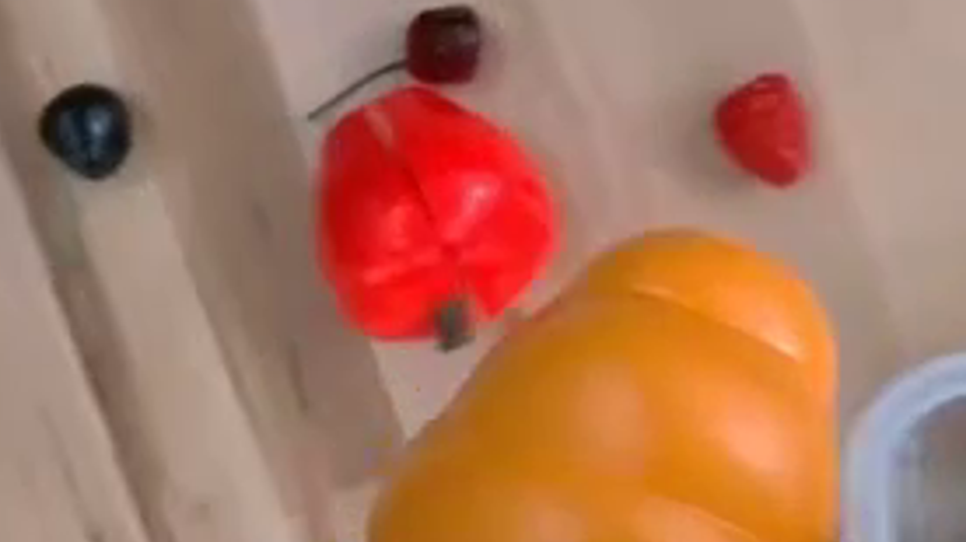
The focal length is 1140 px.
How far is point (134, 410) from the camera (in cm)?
33.6
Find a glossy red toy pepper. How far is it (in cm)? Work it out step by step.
Location: (432, 190)
Edge pixels: (332, 129), (505, 302)
Span in the image = √((505 - 332)² + (302 - 129)²) = 245 px
Actual span ≈ 6.0 cm
Distance from the camera = focal length × actual span / span in the image = 1140 × 6.0 / 245 = 27.9 cm
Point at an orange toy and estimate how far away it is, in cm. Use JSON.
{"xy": [603, 512], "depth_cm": 9.0}
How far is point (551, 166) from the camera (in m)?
0.302
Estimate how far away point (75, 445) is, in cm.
34.2
